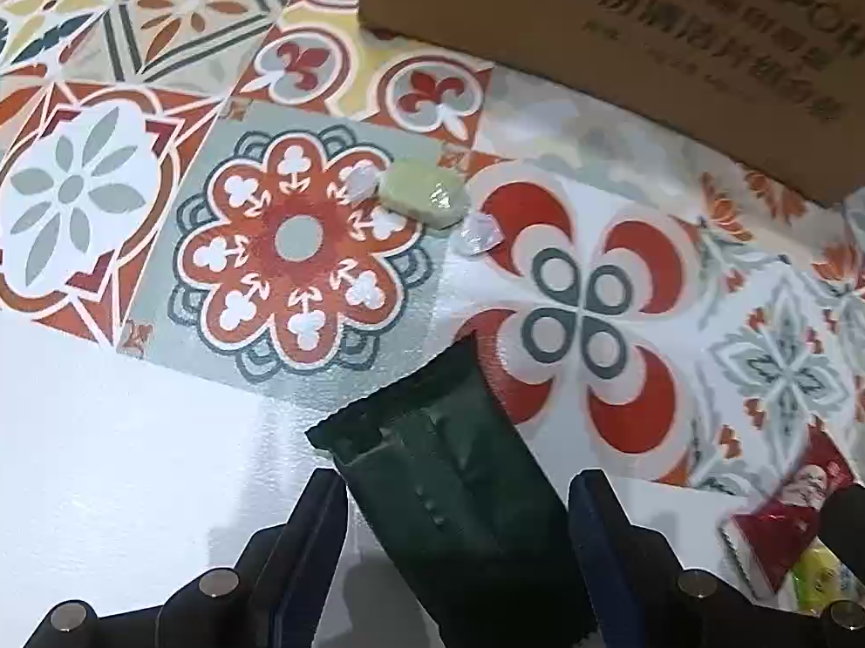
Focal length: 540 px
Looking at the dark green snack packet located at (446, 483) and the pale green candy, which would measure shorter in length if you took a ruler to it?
pale green candy
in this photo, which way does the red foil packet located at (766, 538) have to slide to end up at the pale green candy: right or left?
left
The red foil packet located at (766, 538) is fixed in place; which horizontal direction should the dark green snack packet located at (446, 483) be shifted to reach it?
right
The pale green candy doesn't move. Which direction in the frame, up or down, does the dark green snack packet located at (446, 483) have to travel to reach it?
up
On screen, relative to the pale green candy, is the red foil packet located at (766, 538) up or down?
down
